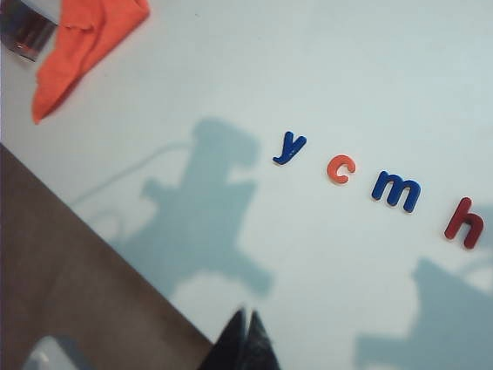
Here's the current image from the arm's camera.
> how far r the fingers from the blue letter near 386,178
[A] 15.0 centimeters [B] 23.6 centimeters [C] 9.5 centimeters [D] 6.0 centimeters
[B] 23.6 centimeters
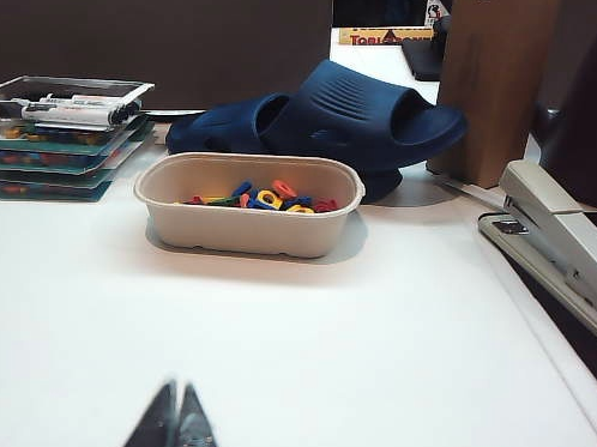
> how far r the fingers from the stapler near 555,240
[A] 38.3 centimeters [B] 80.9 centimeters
[A] 38.3 centimeters
